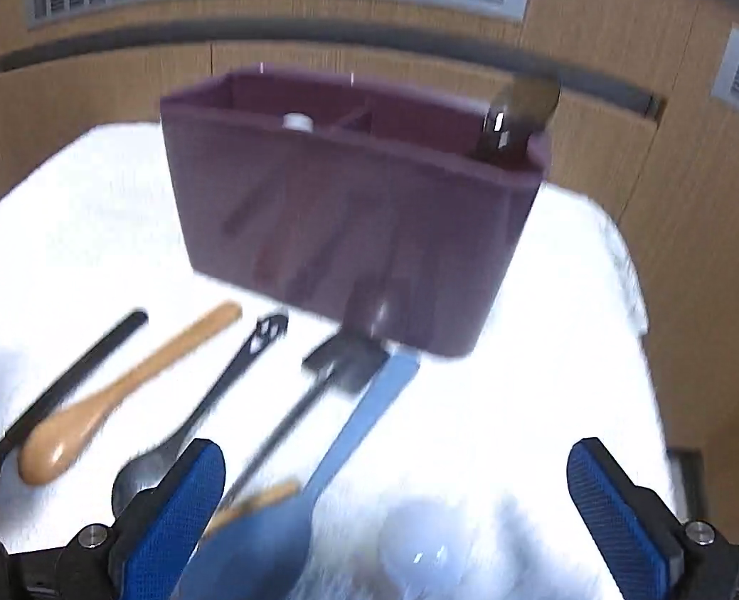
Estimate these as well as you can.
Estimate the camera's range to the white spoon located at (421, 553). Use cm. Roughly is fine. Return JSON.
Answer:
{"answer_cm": 15}
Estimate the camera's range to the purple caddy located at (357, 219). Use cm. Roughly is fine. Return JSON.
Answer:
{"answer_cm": 18}
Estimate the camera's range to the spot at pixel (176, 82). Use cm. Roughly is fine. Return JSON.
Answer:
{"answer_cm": 40}
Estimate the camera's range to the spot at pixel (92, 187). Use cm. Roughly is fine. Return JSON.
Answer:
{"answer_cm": 32}
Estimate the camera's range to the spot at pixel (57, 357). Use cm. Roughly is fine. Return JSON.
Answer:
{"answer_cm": 19}
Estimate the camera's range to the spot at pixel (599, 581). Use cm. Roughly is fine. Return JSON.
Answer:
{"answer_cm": 14}
